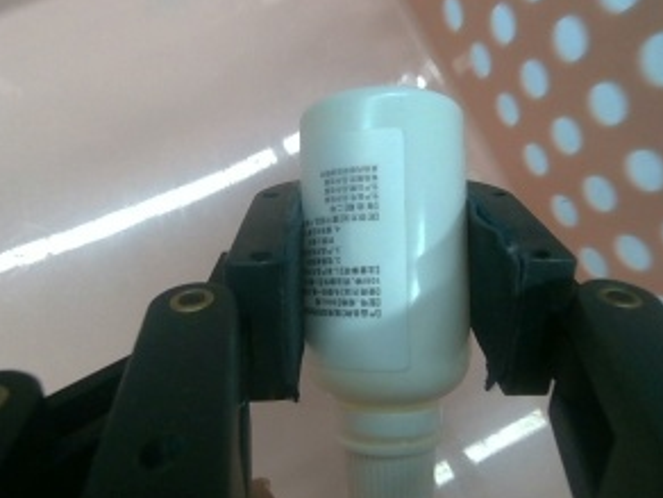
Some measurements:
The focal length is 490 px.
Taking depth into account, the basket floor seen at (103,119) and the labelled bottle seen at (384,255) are 10.1 cm apart.
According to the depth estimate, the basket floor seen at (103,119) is 14.5 cm from the camera.
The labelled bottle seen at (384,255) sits 9.1 cm from the camera.
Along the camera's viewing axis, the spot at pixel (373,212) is 9.1 cm out.
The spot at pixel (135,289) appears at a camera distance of 13.8 cm.
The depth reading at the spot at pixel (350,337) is 9.3 cm.
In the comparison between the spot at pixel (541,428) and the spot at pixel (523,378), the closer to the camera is the spot at pixel (523,378).
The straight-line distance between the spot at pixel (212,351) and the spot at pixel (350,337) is 3.2 cm.
